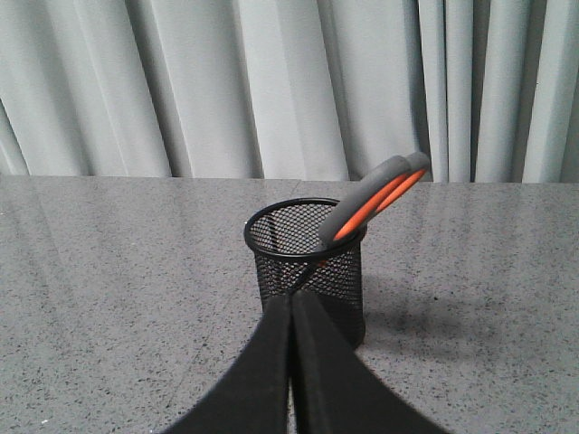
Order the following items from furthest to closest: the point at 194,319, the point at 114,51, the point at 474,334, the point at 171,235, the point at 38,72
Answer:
the point at 38,72 → the point at 114,51 → the point at 171,235 → the point at 194,319 → the point at 474,334

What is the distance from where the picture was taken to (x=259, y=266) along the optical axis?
30.8cm

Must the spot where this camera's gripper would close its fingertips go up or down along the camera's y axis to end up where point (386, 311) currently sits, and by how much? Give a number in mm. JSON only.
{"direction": "down", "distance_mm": 55}

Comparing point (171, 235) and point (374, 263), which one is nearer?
point (374, 263)

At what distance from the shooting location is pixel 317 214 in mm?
360

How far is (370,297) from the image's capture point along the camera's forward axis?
1.283 feet

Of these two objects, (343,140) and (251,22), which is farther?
(343,140)

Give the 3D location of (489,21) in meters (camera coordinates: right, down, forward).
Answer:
(0.226, -0.214, 0.512)

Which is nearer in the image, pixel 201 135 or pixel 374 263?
pixel 374 263

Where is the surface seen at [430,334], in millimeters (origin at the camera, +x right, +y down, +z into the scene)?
(106, 98, 343)

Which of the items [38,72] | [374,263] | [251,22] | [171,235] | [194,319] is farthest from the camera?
[38,72]

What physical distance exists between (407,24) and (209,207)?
34.2cm

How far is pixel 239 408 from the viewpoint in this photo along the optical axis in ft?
0.218

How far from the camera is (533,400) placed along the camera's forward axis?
11.16 inches

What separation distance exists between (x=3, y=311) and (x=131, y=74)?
380 mm

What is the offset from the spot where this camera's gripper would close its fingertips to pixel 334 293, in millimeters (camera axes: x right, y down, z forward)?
(28, 27, 185)

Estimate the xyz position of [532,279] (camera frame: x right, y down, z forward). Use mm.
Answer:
(210, 63, 393)

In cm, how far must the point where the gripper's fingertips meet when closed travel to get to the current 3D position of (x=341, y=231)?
14.6

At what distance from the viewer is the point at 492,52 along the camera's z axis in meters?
0.523

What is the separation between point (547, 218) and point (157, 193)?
50.3cm

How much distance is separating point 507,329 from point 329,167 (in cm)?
36.4

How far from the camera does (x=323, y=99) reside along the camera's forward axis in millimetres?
615

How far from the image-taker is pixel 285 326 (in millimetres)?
93

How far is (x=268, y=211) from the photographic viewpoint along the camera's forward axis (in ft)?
1.147

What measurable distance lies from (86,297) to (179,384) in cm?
16.3

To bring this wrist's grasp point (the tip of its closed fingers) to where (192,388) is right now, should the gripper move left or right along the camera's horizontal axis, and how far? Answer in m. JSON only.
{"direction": "left", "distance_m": 0.072}

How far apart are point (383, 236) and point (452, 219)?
3.41 inches
